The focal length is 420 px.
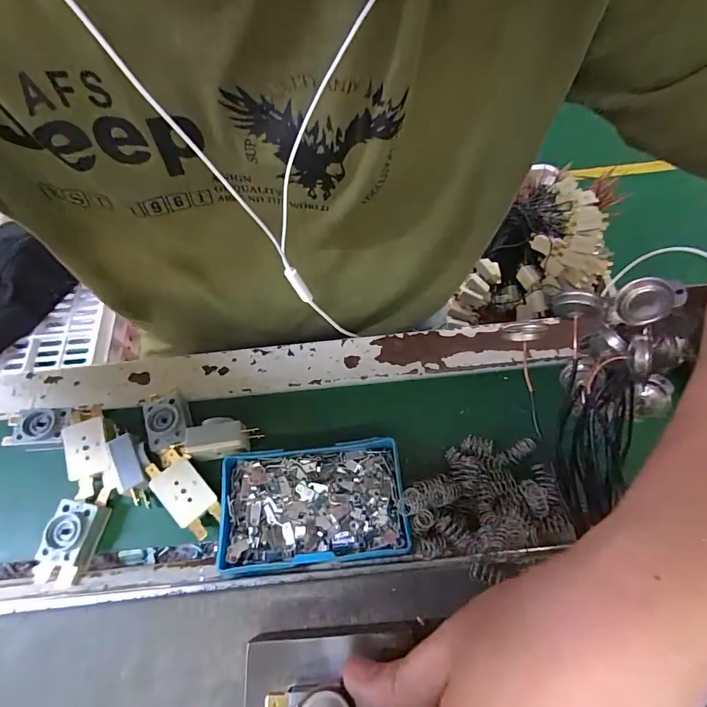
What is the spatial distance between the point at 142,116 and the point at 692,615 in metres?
0.303

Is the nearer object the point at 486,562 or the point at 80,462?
the point at 486,562

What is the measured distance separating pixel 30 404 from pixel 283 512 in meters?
0.215

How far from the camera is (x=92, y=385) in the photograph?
32.8 centimetres

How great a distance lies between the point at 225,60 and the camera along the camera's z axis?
19.4 centimetres

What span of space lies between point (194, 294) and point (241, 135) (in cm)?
14.4

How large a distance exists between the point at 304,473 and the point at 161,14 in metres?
0.252

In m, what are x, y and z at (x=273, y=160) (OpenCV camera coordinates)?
(-0.046, -0.110, 0.241)

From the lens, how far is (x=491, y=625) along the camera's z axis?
5.84 inches

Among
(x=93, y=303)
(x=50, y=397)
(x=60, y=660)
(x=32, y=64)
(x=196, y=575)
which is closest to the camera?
(x=32, y=64)

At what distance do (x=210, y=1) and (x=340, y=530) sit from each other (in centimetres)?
28.2

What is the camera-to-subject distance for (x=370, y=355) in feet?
1.091

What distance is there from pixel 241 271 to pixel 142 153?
0.363 ft

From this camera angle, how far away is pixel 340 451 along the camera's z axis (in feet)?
0.945

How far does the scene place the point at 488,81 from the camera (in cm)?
20.7

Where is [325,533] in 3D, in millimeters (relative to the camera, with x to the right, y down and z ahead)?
(-18, 115, 271)

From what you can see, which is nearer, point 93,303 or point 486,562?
point 486,562

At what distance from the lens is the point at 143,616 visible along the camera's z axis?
9.17 inches

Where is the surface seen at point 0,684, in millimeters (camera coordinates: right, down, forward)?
(-186, 174, 223)

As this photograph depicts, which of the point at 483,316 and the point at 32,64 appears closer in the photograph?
the point at 32,64

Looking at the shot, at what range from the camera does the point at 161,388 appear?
32.7cm

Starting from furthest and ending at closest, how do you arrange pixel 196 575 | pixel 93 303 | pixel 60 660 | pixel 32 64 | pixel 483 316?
pixel 483 316, pixel 93 303, pixel 196 575, pixel 60 660, pixel 32 64

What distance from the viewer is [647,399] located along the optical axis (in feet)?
0.908
